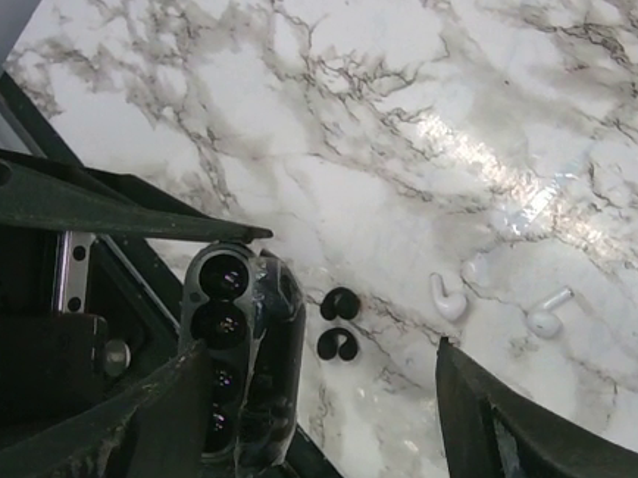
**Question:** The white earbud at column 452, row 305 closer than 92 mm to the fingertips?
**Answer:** No

